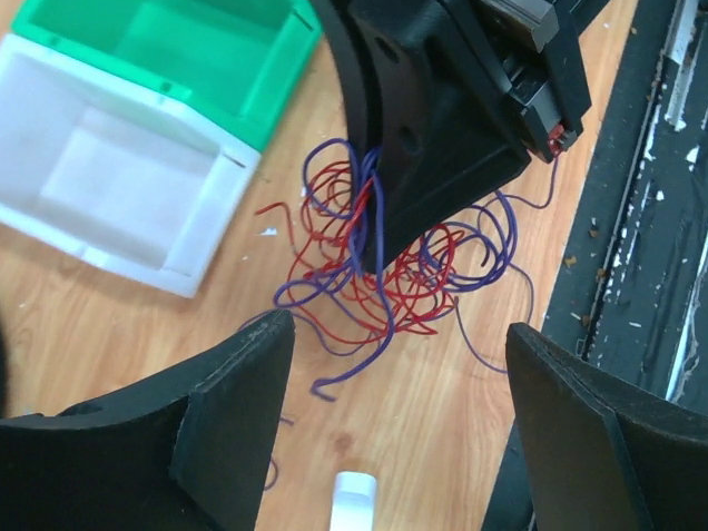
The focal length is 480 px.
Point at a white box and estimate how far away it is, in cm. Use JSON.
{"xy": [78, 157], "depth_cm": 39.6}
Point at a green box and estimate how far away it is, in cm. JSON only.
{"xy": [216, 51], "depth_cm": 40.5}
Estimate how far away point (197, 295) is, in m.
0.379
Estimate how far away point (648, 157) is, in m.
0.385
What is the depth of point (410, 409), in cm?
36.1
